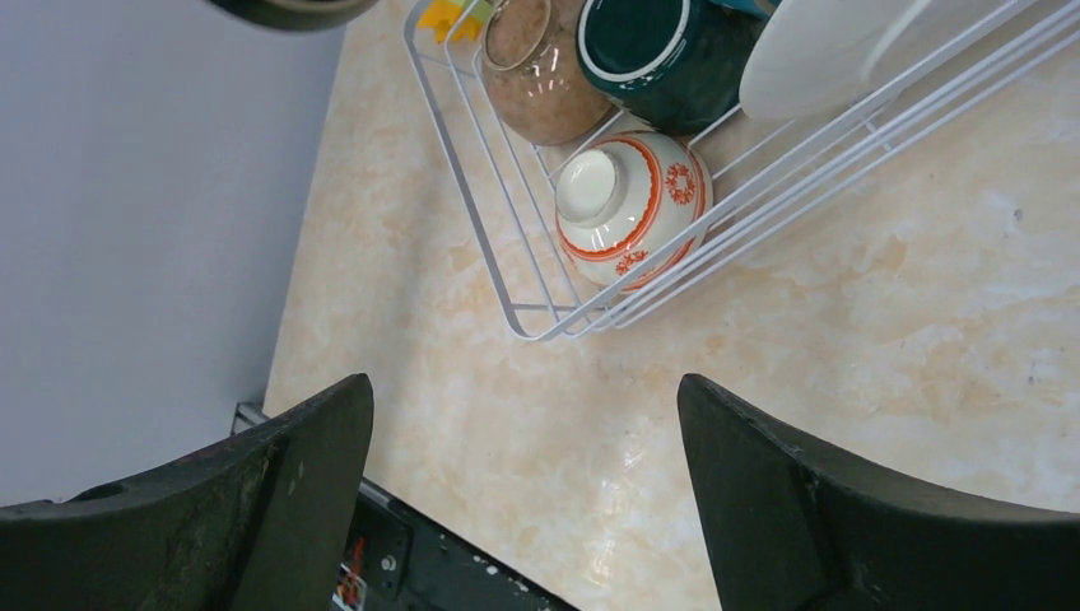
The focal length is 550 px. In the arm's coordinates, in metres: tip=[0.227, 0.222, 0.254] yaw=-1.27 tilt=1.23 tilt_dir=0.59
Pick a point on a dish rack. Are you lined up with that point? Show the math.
Dish rack: at (515, 171)
Where the gripper would land if lowered vertically: (780, 422)
Error right in the picture: about -0.203 m
Error up in the picture: about 0.229 m
Picture right, in the arm's axes = (cos(yaw), sin(yaw)) = (cos(-1.27), sin(-1.27)) = (0.296, -0.955)
Picture up, in the arm's axes = (-sin(yaw), cos(yaw)) = (0.955, 0.296)
Move = error right * picture right + error up * picture up = -0.203 * (0.296, -0.955) + 0.229 * (0.955, 0.296) = (0.159, 0.262) m
New position = tip + move = (0.227, 0.222) + (0.159, 0.262) = (0.386, 0.484) m
Length of the move = sqrt(0.159^2 + 0.262^2) = 0.306 m
Lined up (within 0.02 m)? 0.306 >= 0.02, so no
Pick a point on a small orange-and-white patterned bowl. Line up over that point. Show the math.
Small orange-and-white patterned bowl: at (636, 183)
Where the gripper would land if lowered vertically: (780, 422)
Error right in the picture: about -0.047 m
Error up in the picture: about 0.139 m
Picture right, in the arm's axes = (cos(yaw), sin(yaw)) = (cos(-1.27), sin(-1.27)) = (0.296, -0.955)
Picture up, in the arm's axes = (-sin(yaw), cos(yaw)) = (0.955, 0.296)
Move = error right * picture right + error up * picture up = -0.047 * (0.296, -0.955) + 0.139 * (0.955, 0.296) = (0.119, 0.086) m
New position = tip + move = (0.227, 0.222) + (0.119, 0.086) = (0.346, 0.308) m
Length of the move = sqrt(0.119^2 + 0.086^2) = 0.147 m
Lined up to begin with (within 0.02 m)? 0.147 >= 0.02, so no
